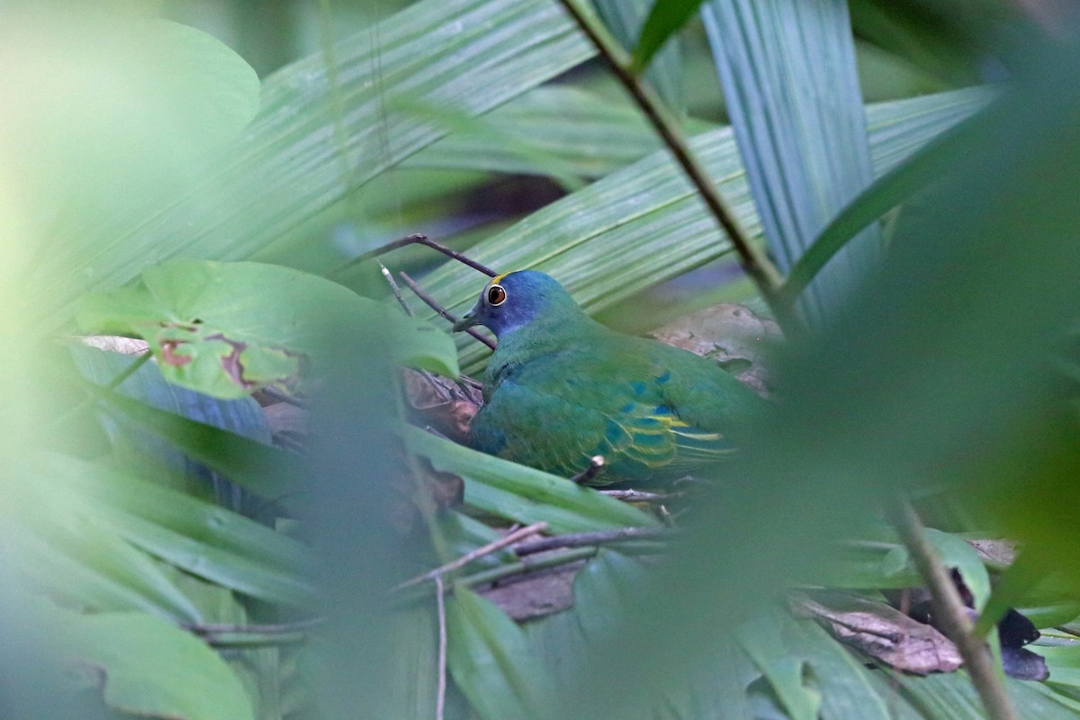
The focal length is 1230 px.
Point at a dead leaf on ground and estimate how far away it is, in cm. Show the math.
Location: (880, 632)
Edge pixels: (792, 597), (960, 664)
Size in pixels = sqrt((960 - 792)^2 + (664 - 597)^2) = 181 px
Actual size: about 7.4 cm
Distance = focal length * actual size / size in pixels = 1230 * 7.4 / 181 = 50.3 cm
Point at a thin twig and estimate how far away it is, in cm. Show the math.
Location: (417, 242)
Edge pixels: (341, 265), (497, 274)
Size in pixels = sqrt((497 - 341)^2 + (274 - 265)^2) = 156 px
Actual size: about 8.5 cm
Distance = focal length * actual size / size in pixels = 1230 * 8.5 / 156 = 67.0 cm
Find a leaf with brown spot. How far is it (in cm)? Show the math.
Location: (254, 325)
Edge pixels: (79, 312), (452, 341)
Size in pixels = sqrt((452 - 79)^2 + (341 - 312)^2) = 374 px
Actual size: about 14.3 cm
Distance = focal length * actual size / size in pixels = 1230 * 14.3 / 374 = 47.0 cm
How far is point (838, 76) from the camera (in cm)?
56.1
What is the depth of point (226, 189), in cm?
64.0
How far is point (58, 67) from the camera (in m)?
0.462
